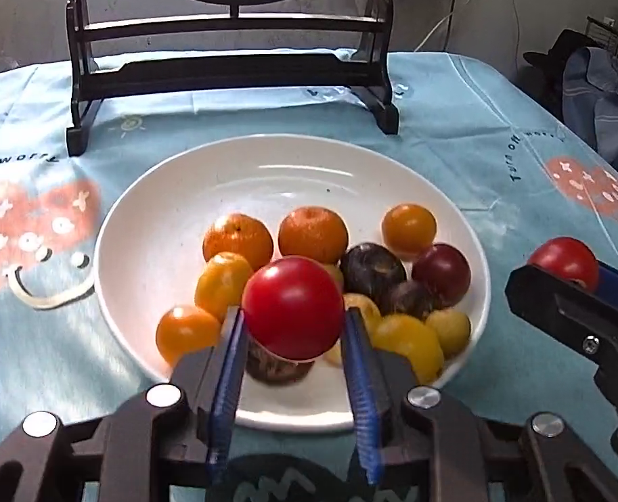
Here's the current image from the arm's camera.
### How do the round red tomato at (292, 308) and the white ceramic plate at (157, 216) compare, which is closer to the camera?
round red tomato

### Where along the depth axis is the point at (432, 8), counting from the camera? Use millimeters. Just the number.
984

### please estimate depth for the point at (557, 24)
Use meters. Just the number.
1.088

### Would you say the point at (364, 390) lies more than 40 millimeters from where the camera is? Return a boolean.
True

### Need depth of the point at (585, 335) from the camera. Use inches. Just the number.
3.9

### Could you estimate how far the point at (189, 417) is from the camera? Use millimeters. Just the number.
79

